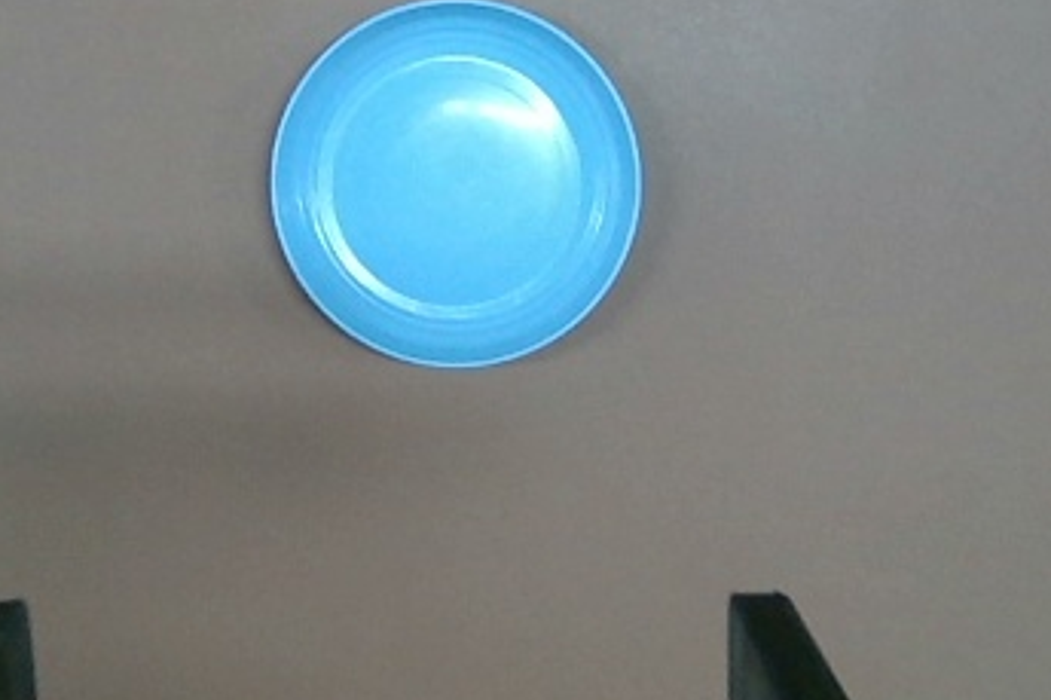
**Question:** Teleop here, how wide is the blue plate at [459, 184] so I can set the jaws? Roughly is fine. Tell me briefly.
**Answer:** From the image, the width of the blue plate at [459, 184] is estimated at 20 centimeters.

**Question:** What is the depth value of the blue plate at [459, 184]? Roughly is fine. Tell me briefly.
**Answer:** The blue plate at [459, 184] lies at roughly 64 centimeters from the camera.

